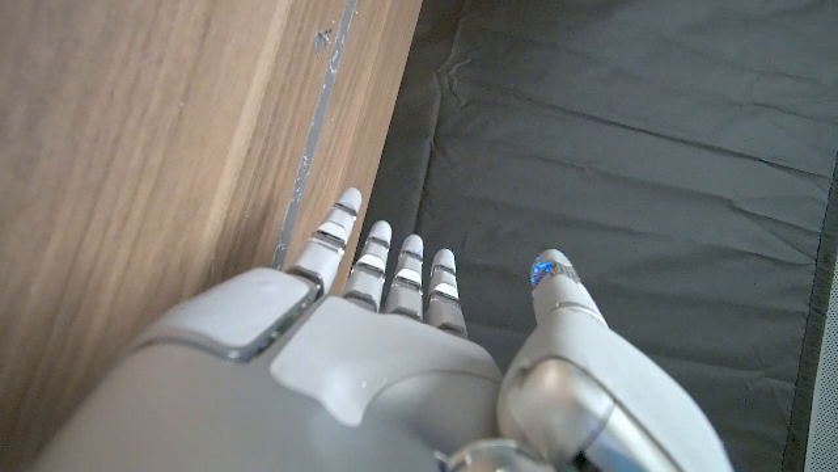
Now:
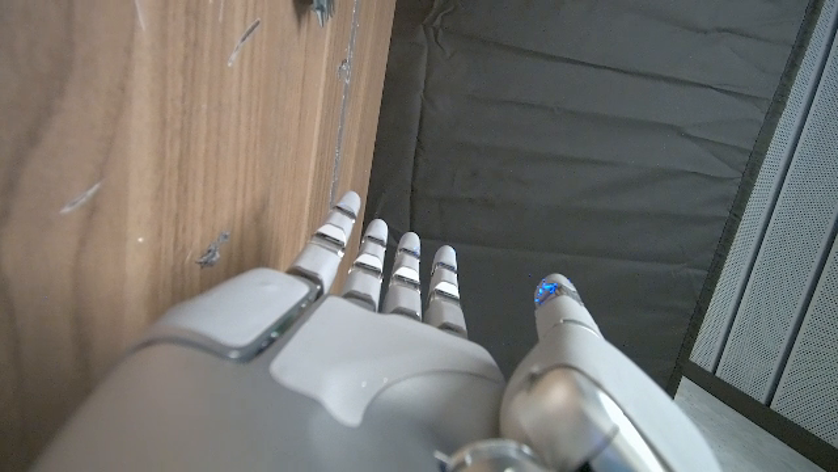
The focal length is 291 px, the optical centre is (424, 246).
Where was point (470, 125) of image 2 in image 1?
[487, 179]
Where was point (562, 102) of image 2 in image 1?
[592, 163]
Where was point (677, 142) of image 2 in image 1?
[730, 217]
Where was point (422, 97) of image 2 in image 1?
[432, 145]
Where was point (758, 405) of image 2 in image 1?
out of view
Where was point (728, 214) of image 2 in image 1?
[808, 309]
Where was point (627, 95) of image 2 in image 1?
[666, 161]
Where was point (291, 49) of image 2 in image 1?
out of view
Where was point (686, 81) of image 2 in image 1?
[731, 152]
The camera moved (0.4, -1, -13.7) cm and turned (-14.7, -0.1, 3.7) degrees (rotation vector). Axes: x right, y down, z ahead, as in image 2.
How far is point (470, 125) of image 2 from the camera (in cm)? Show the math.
Same point in image 1: (487, 179)
Lens distortion: small, but non-square pixels can throw off triangulation
Depth ≈ 60.0 cm
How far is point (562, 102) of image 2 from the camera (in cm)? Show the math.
Same point in image 1: (592, 163)
Lens distortion: small, but non-square pixels can throw off triangulation
Depth ≈ 60.8 cm
